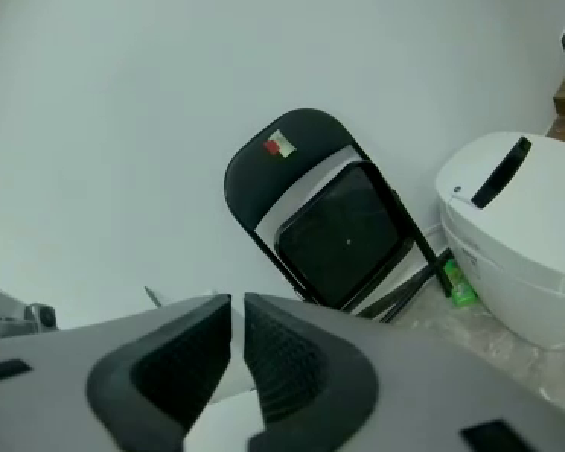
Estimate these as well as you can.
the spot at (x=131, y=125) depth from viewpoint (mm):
634
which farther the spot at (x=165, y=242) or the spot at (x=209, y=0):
spot at (x=165, y=242)
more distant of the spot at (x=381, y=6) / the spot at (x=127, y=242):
spot at (x=127, y=242)
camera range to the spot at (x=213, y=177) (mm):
750
